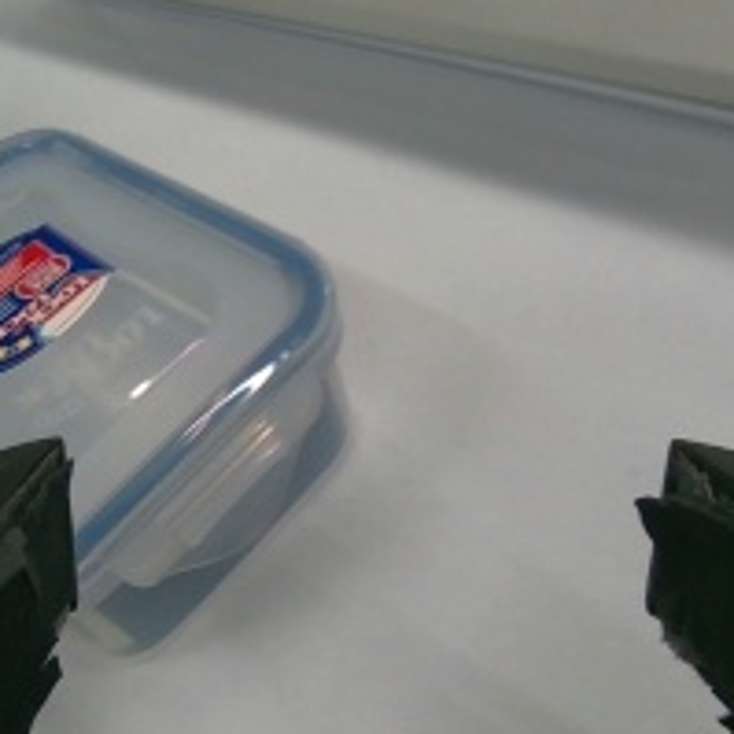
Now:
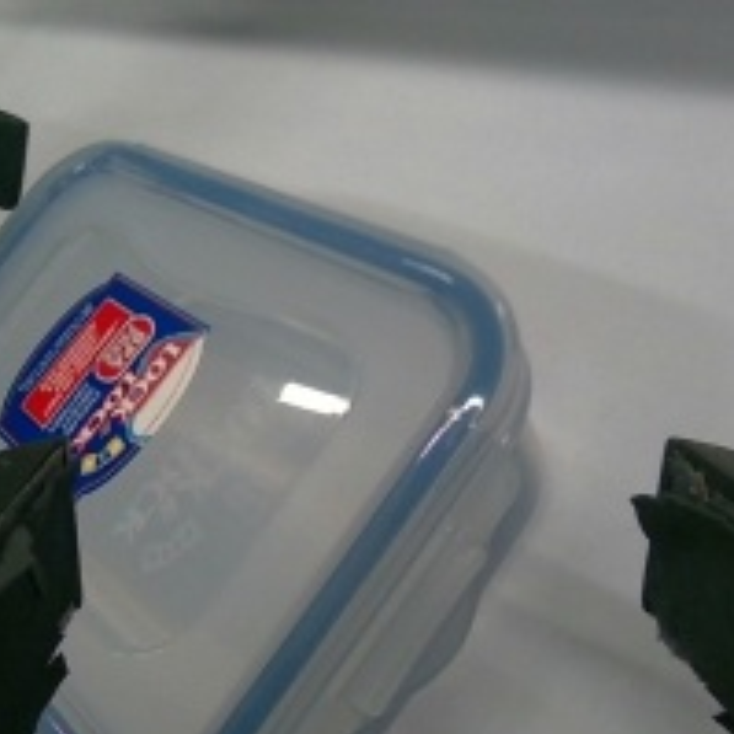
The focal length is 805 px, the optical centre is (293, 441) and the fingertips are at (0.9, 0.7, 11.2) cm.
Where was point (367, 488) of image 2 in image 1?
[211, 385]
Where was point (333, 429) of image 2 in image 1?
[195, 346]
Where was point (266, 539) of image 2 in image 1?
[132, 413]
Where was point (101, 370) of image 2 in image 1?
[20, 290]
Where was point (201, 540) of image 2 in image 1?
[81, 410]
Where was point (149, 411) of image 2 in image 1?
[56, 321]
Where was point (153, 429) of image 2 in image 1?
[57, 334]
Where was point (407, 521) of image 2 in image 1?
[236, 409]
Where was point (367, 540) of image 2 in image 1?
[205, 418]
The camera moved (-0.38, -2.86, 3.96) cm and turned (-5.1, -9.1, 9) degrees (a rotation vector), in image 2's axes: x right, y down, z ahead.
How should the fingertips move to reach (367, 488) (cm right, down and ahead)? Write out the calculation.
Same point in image 1: (211, 385)
Lens distortion: small
Without the rotation = (211, 385) rotated by (5.1, 9.1, -9) degrees = (325, 317)
Parallax in y = 317 - 488 = -171 px
Pixels from centre = 317 - 441 = -124 px
Depth = (focal length × move down - pixels from centre × move ahead) / parallax = (805 × (-2.86) - (-124) × 3.96) / (-171) = (-2302.3 - (-491.04)) / (-171) = -1811.26 / (-171) = 10.6 cm
Right of the camera = (x - centre x) × depth / focal length = (367 - 293) × 10.6 / 805 = 1.0 cm
Down from the camera = (y - centre y) × depth / focal length = (488 - 441) × 10.6 / 805 = 0.6 cm
Offset = (right, down, depth) - fingertips = (1.0, 0.6, 10.6) - (0.9, 0.7, 11.2) = (0.1, -0.1, -0.6) cm
Between the fingers? yes
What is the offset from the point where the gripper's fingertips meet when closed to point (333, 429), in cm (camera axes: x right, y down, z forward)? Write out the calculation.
Same point in image 1: (195, 346)
Lens distortion: small
Without the rotation = (195, 346) rotated by (5.1, 9.1, -9) degrees = (303, 280)
Parallax in y = 280 - 429 = -149 px
Pixels from centre = 280 - 441 = -161 px
Depth = (focal length × move down - pixels from centre × move ahead) / parallax = (805 × (-2.86) - (-161) × 3.96) / (-149) = (-2302.3 - (-637.56)) / (-149) = -1664.74 / (-149) = 11.2 cm
Right of the camera = (x - centre x) × depth / focal length = (333 - 293) × 11.2 / 805 = 0.6 cm
Down from the camera = (y - centre y) × depth / focal length = (429 - 441) × 11.2 / 805 = -0.2 cm
Offset = (right, down, depth) - fingertips = (0.6, -0.2, 11.2) - (0.9, 0.7, 11.2) = (-0.3, -0.9, 0.0) cm
Between the fingers? yes
